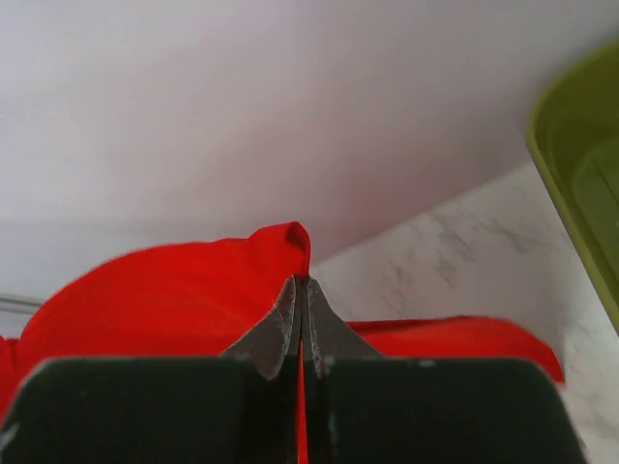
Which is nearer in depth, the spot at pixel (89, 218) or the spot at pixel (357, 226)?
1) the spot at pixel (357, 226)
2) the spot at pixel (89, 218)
2)
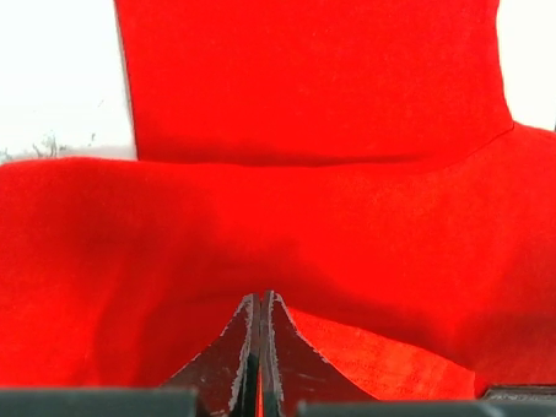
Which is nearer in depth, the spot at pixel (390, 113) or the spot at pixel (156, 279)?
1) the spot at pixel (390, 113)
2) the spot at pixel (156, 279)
2)
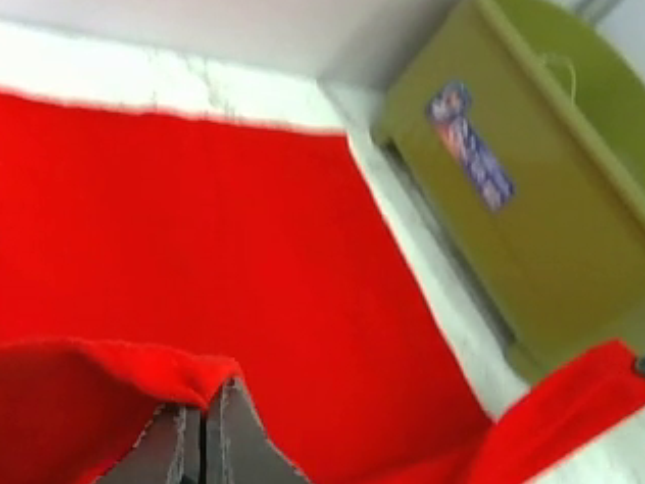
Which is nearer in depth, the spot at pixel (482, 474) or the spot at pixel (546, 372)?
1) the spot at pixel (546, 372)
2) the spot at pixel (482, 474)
2)
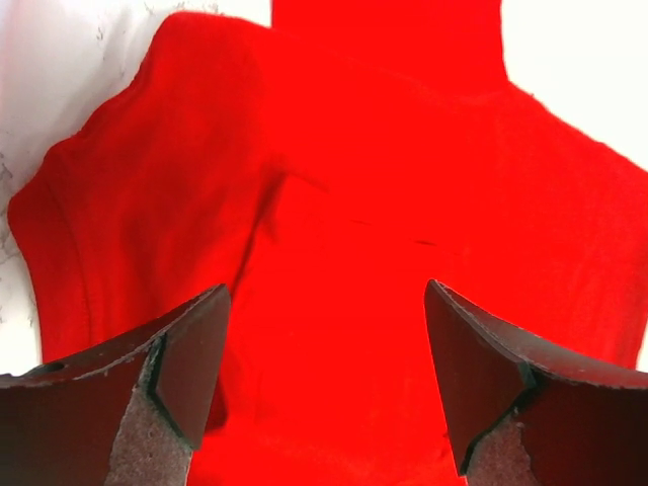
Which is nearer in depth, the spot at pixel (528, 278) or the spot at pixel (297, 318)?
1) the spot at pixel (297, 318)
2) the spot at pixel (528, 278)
1)
